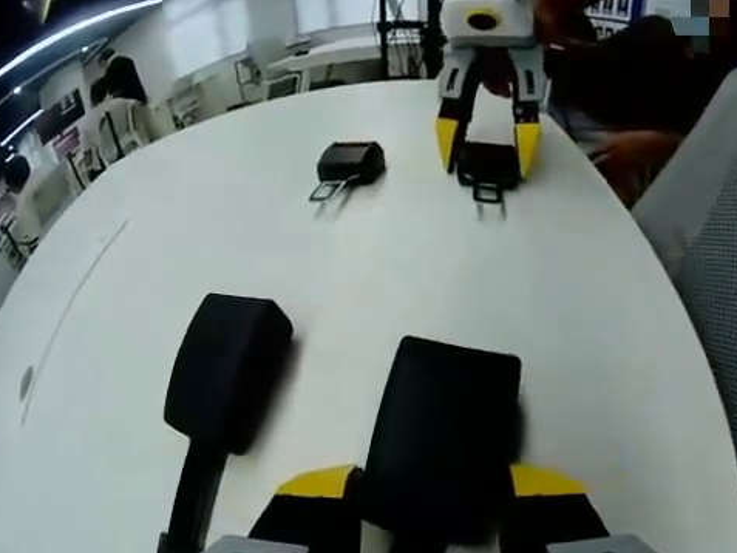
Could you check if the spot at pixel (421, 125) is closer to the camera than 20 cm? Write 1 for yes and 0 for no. 0
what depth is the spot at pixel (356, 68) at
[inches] 87.3
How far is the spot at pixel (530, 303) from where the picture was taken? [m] 0.158
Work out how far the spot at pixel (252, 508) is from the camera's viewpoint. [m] 0.109
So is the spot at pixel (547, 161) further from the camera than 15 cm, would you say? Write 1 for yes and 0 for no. 1
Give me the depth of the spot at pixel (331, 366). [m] 0.153
